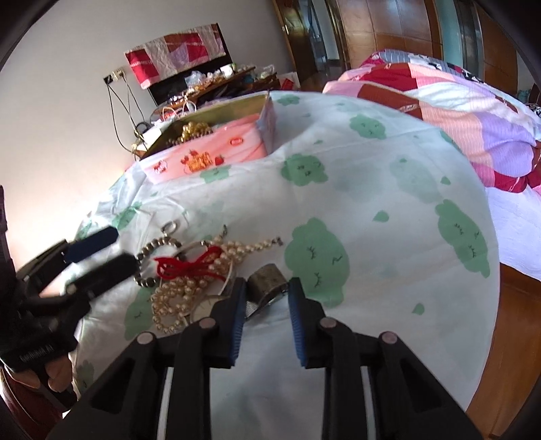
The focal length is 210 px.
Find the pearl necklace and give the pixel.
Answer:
(172, 298)

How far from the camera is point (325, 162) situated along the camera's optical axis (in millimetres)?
206

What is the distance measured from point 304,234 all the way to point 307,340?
99 millimetres

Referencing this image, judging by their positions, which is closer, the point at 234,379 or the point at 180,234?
the point at 234,379

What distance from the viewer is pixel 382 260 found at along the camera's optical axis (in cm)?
12.3

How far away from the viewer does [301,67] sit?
2496mm

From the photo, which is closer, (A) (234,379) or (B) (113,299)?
(A) (234,379)

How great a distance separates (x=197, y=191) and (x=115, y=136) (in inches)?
58.46

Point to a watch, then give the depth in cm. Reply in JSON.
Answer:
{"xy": [267, 278], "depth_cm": 11.3}

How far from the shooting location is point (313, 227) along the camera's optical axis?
160 mm

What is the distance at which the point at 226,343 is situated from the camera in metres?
0.068

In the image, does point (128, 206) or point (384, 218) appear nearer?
point (384, 218)

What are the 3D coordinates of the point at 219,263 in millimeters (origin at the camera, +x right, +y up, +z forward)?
(-33, -24, 150)

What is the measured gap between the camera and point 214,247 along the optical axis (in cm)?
15.8

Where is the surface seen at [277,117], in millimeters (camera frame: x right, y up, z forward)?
(23, 196, 318)

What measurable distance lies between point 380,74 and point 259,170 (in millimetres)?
740

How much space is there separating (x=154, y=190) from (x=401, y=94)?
620mm

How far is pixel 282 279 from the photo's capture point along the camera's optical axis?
112 millimetres

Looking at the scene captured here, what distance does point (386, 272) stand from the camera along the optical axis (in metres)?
0.117
